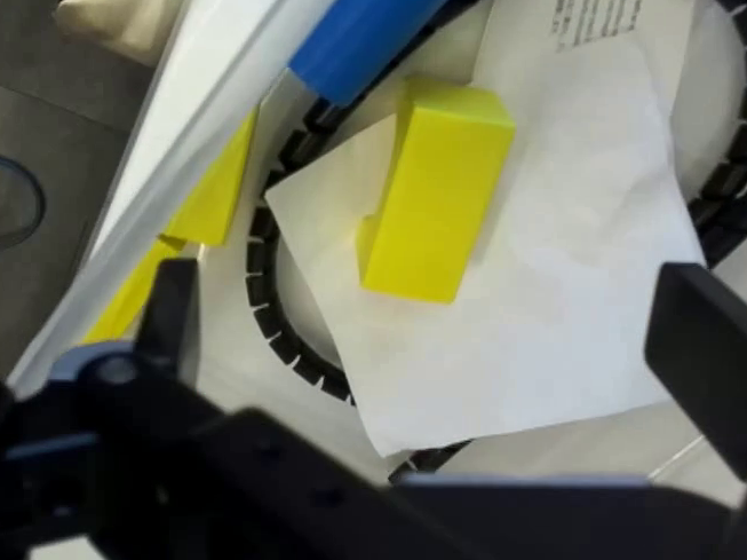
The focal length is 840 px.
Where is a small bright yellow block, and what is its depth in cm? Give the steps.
Location: (457, 128)
Edges: (400, 296), (466, 88)
Size in the image = sqrt((466 - 400)^2 + (296 - 88)^2) = 218 px
Actual size ≈ 6.7 cm
Distance = focal length * actual size / size in the image = 840 * 6.7 / 218 = 25.8 cm
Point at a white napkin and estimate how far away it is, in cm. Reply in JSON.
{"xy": [497, 363], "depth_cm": 29.7}
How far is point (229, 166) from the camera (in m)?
0.240
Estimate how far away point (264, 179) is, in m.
0.274
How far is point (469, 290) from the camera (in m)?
0.290
